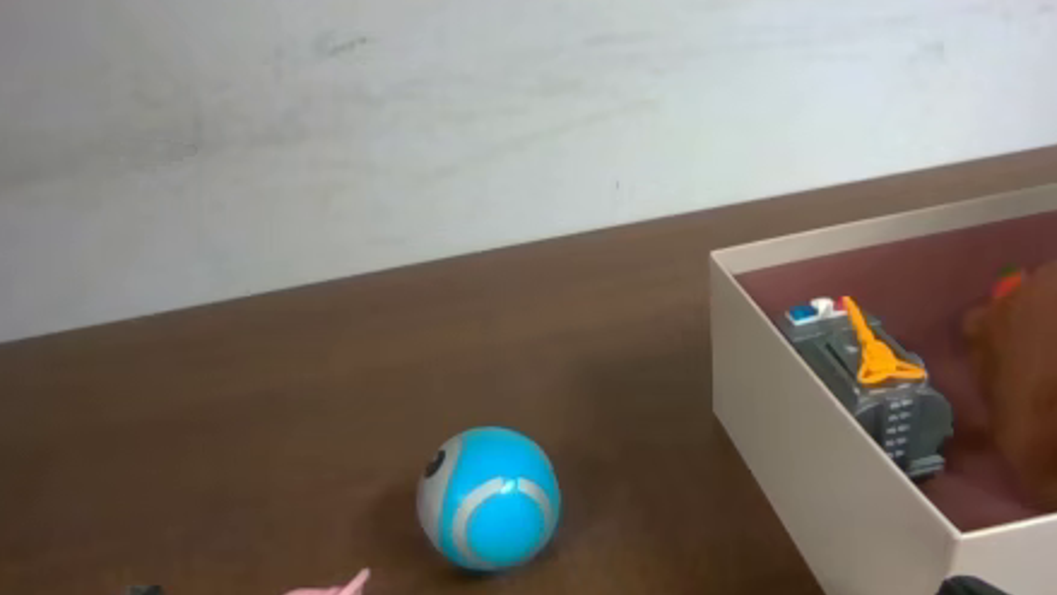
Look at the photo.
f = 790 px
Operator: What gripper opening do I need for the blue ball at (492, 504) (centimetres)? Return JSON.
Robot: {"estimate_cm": 5.6}
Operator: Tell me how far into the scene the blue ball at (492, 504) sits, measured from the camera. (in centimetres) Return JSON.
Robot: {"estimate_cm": 30.4}
